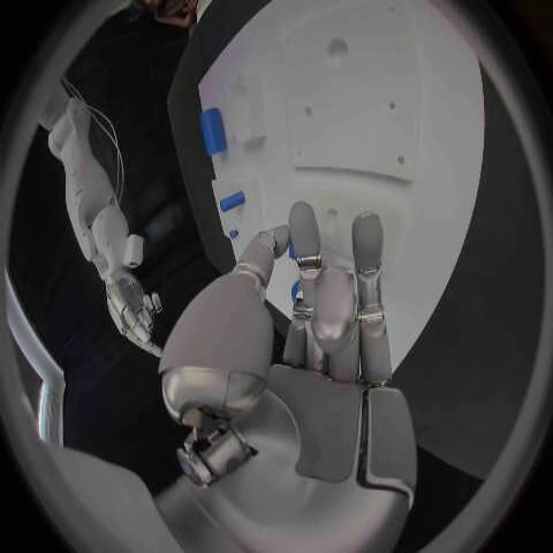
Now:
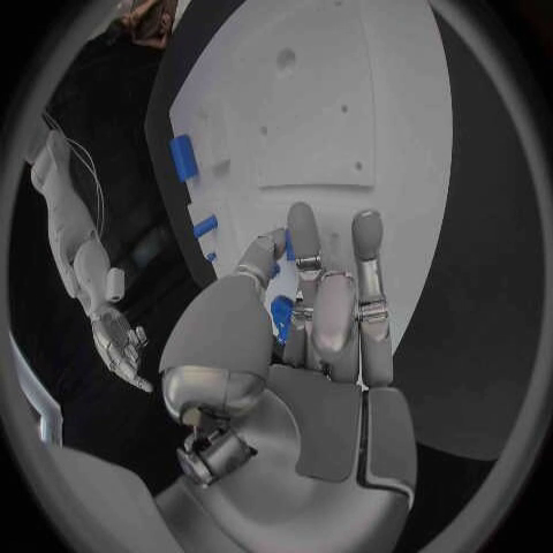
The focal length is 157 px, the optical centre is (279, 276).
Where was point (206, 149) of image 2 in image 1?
[242, 123]
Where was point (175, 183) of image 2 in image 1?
[201, 157]
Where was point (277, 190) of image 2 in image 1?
[314, 172]
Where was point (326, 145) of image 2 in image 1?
[371, 136]
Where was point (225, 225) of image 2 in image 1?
[253, 202]
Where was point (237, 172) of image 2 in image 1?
[273, 150]
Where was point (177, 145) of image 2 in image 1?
[207, 119]
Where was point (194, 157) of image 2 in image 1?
[224, 131]
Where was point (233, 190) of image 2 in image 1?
[265, 168]
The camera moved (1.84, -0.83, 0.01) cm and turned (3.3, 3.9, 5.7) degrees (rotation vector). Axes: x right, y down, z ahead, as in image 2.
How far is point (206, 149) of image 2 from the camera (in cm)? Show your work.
In image 1: (242, 123)
Lens distortion: too large to triangulate
Depth ≈ 14.5 cm
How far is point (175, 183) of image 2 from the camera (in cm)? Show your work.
In image 1: (201, 157)
Lens distortion: too large to triangulate
Depth ≈ 31.9 cm
